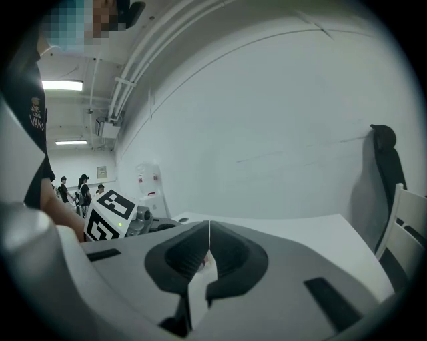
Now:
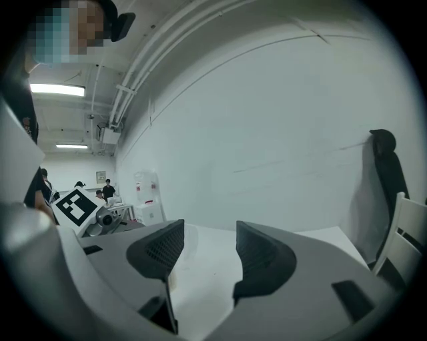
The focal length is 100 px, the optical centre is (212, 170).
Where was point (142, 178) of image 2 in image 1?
[144, 170]
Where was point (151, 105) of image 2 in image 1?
[151, 97]
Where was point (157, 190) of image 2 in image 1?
[160, 182]
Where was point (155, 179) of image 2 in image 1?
[157, 171]
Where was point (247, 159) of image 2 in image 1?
[250, 149]
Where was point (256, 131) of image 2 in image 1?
[259, 121]
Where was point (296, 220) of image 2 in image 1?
[298, 209]
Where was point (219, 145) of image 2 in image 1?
[222, 135]
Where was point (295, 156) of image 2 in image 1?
[297, 146]
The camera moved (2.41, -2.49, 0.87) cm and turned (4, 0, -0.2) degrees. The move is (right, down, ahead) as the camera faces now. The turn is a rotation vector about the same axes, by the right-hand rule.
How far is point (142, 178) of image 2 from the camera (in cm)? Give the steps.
In image 1: (144, 170)
Lens distortion: too large to triangulate
Depth ≈ 114.7 cm
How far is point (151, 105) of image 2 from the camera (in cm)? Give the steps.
In image 1: (151, 97)
Lens distortion: too large to triangulate
Depth ≈ 143.2 cm
